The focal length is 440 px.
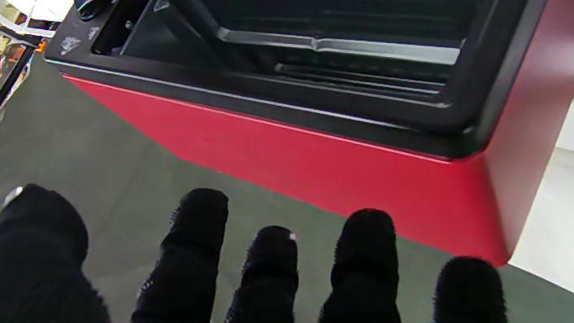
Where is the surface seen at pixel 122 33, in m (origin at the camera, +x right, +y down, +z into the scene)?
(-0.124, -0.096, 0.323)

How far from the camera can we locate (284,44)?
0.398 m

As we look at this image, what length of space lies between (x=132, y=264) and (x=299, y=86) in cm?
57.2

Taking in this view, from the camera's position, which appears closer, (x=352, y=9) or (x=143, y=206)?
(x=352, y=9)

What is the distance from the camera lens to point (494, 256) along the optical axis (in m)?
0.287

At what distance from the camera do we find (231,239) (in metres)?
0.662

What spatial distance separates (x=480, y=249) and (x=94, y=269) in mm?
617

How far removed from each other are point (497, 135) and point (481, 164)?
0.012 metres

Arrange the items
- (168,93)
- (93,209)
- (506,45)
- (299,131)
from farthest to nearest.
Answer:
(93,209) > (168,93) > (299,131) > (506,45)

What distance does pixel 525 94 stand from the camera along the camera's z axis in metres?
0.201

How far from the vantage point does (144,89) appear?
28.4 cm

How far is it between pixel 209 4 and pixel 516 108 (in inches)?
10.29

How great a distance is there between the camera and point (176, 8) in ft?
1.149

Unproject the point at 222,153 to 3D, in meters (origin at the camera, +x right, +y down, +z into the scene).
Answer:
(-0.052, -0.006, 0.346)

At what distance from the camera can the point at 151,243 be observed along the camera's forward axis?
2.263 ft

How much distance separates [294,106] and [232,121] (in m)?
0.060

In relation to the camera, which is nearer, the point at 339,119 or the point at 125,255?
the point at 339,119

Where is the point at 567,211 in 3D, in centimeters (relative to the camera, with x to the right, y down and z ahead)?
(29.6, 5.5, 51.2)

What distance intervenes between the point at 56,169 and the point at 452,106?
818 millimetres

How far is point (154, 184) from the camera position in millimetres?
735

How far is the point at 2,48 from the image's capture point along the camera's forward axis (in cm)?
156.3

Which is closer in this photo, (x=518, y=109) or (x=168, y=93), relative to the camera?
(x=518, y=109)

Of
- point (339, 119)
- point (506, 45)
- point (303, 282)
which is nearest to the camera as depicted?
point (506, 45)
